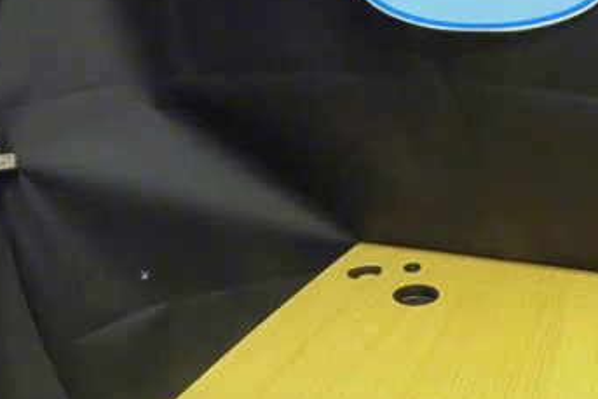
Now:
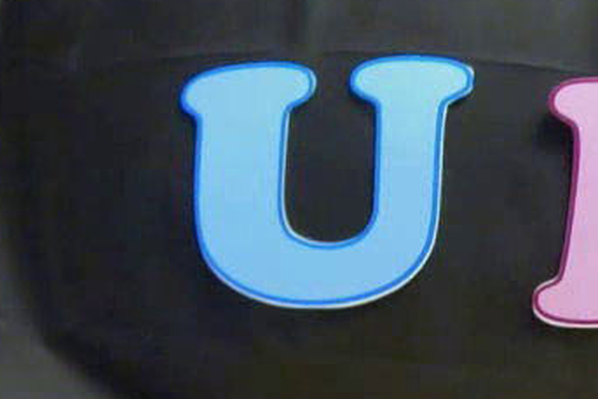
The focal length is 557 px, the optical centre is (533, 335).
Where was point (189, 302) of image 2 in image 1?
[329, 43]
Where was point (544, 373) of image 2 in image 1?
out of view
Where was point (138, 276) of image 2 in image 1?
[271, 17]
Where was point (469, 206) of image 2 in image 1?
out of view
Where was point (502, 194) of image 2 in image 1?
out of view
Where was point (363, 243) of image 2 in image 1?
out of view
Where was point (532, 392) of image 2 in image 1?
out of view
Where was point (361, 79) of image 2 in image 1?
out of view
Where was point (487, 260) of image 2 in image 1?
out of view
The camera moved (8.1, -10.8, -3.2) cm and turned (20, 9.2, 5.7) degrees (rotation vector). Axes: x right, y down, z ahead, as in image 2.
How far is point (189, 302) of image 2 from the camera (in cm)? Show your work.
Same point in image 1: (329, 43)
Lens distortion: too large to triangulate
Depth by eye ≈ 57.7 cm
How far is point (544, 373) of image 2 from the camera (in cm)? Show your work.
Same point in image 1: out of view, so can't triangulate
Depth by eye ≈ 63.8 cm
